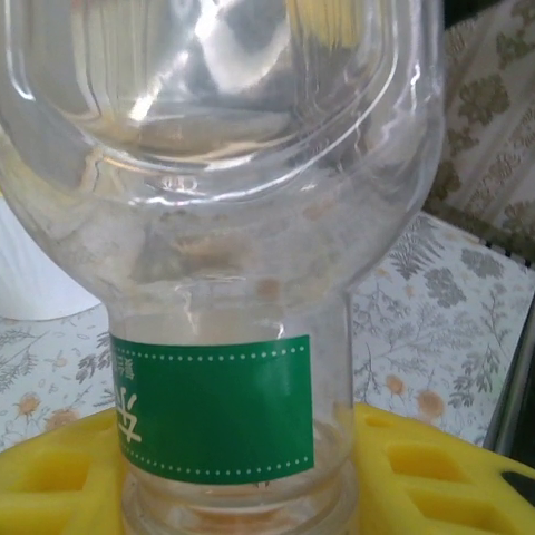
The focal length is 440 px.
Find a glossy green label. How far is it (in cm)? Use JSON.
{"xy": [212, 415], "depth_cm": 4.3}
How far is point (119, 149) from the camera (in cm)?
8.2
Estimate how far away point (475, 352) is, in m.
0.50
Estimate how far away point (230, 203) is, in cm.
7.4
